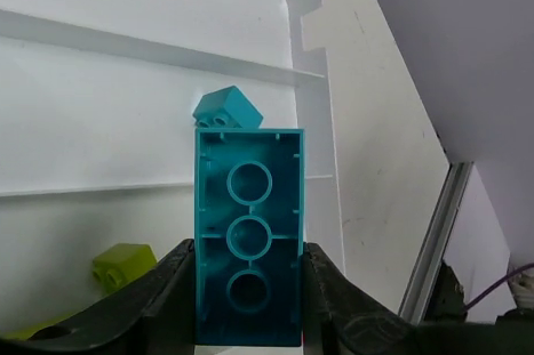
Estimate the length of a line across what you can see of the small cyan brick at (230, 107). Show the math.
Actual size ≈ 3.8 cm
Edge pixels: (197, 107), (254, 107)
Size in the image = 254 - 197 = 57 px
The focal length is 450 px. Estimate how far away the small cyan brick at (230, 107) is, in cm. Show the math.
Distance from the camera = focal length * actual size / size in the image = 450 * 3.8 / 57 = 30.0 cm
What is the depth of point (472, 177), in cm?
67.4
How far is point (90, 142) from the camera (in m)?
0.25
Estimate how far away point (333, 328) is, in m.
0.08
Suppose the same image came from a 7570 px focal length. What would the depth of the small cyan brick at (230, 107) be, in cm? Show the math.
Distance from the camera = focal length * actual size / size in the image = 7570 * 3.8 / 57 = 504.7 cm
